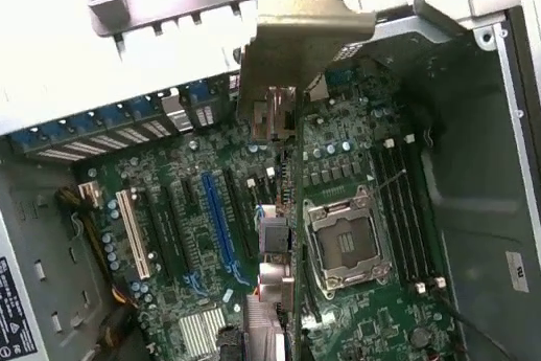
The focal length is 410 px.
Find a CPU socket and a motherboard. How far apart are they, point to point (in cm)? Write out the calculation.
CPU socket: at (347, 245), depth ~ 40.7 cm
Motherboard: at (182, 200), depth ~ 40.1 cm
Difference in the image plane ~ 16.8 cm
Depth difference = 40.7 - 40.1 = 0.6 cm
Distance = sqrt(difference in the image plane**2 + depth difference**2) = sqrt(16.8**2 + 0.6**2) = 16.8 cm
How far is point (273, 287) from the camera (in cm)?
13.8
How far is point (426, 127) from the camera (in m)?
0.379
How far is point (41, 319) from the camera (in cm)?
26.7
